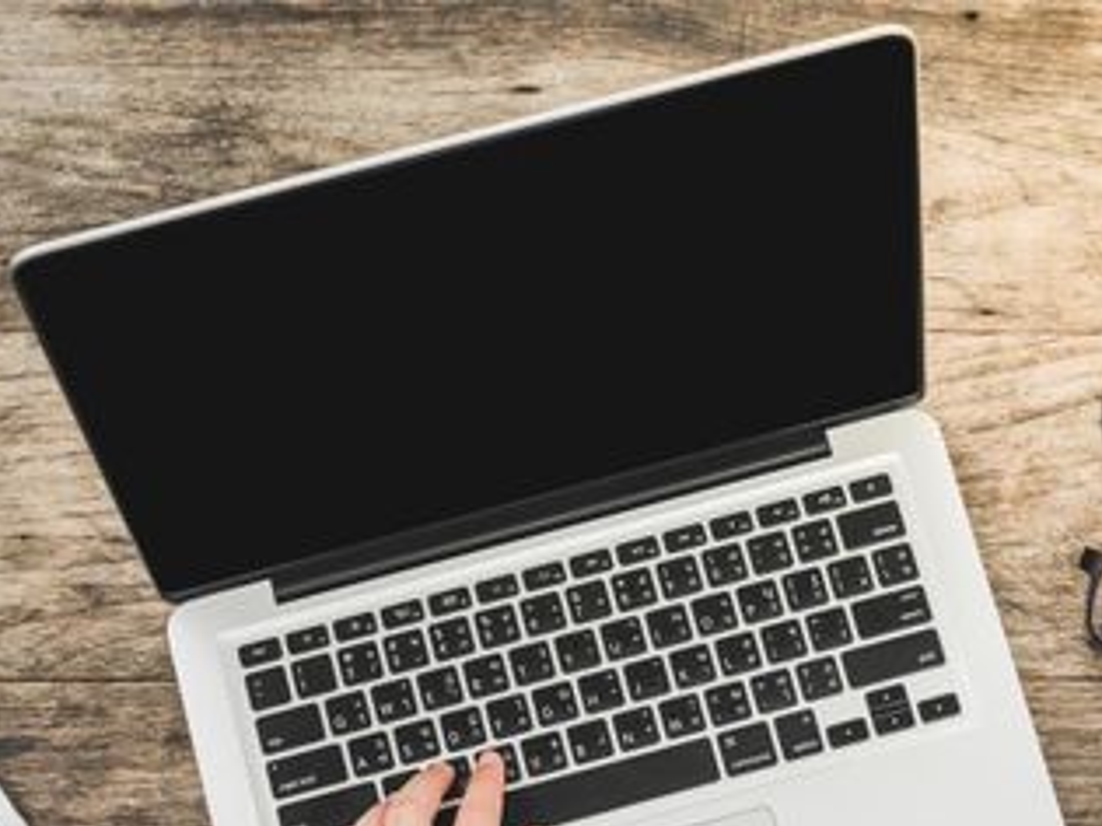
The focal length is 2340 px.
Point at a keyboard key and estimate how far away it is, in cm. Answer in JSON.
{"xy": [610, 785], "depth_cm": 92.9}
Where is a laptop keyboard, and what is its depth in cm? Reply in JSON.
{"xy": [610, 670], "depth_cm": 93.1}
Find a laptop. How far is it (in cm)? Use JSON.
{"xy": [582, 544], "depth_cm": 94.1}
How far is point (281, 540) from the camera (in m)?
0.917
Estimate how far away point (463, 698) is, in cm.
92.9
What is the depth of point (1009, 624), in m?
0.971
